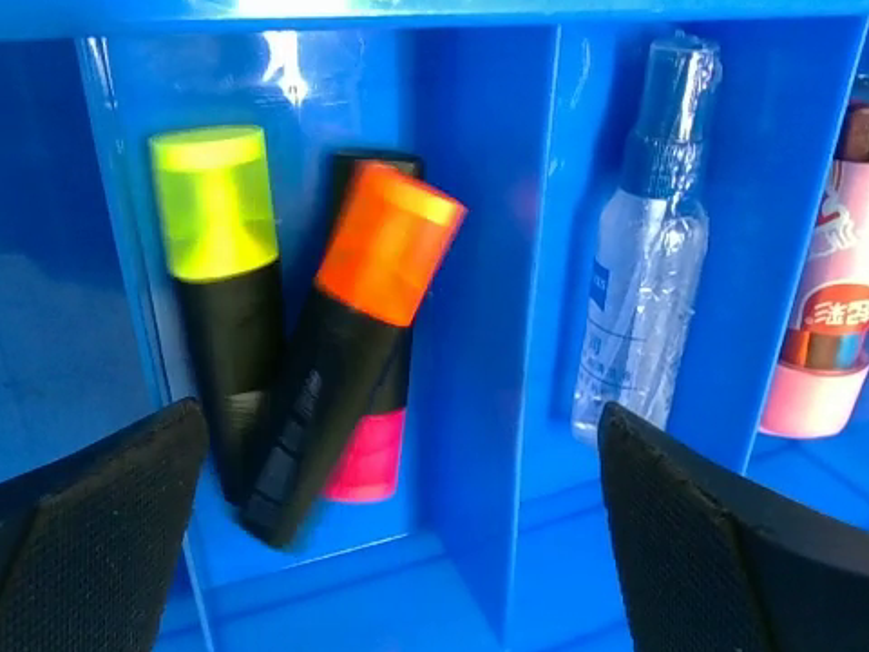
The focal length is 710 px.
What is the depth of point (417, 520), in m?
0.254
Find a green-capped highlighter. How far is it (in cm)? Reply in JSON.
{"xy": [212, 182], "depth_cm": 16.1}
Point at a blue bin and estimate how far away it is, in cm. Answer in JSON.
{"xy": [440, 618], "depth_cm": 22.5}
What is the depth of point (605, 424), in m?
0.145
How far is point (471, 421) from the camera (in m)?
0.201
